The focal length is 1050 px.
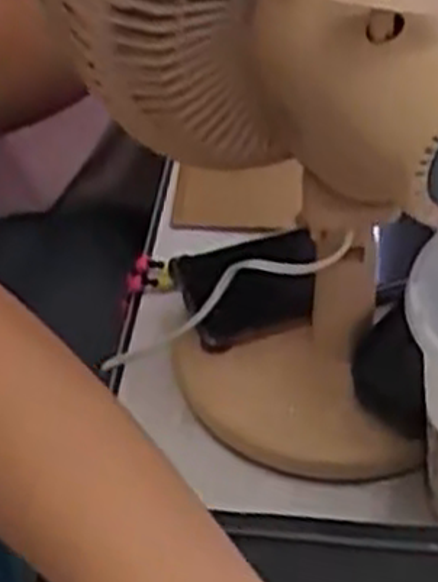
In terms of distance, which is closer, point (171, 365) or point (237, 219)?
point (171, 365)

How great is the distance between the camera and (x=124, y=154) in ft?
2.735

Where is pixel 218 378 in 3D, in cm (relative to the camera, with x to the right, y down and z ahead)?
(0.0, 4.9, 58.7)

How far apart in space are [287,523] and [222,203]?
0.905 ft

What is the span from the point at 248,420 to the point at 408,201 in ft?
0.594

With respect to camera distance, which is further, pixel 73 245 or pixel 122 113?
pixel 73 245

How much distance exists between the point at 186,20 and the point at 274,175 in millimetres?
185

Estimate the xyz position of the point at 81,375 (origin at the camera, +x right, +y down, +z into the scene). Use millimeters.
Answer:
(-53, 33, 422)

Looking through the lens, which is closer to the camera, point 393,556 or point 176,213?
point 393,556

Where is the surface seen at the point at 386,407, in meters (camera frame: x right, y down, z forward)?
(0.089, 0.062, 0.556)

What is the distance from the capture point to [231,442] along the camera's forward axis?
1.881ft

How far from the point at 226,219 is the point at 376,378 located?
0.188 metres

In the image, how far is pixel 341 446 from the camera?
554 mm

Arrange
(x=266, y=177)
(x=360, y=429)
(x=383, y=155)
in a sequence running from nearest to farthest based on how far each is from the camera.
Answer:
(x=383, y=155), (x=360, y=429), (x=266, y=177)

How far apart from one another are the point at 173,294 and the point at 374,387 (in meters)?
0.169

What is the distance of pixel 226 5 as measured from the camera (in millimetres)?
457

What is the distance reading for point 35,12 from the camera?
507 millimetres

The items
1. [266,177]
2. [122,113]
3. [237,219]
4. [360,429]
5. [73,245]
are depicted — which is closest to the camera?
[122,113]

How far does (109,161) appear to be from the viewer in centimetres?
85.2

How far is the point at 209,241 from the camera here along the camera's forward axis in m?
0.720

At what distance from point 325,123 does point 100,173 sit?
450 millimetres

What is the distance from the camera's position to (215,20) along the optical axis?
463 mm

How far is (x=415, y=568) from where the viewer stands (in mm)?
436
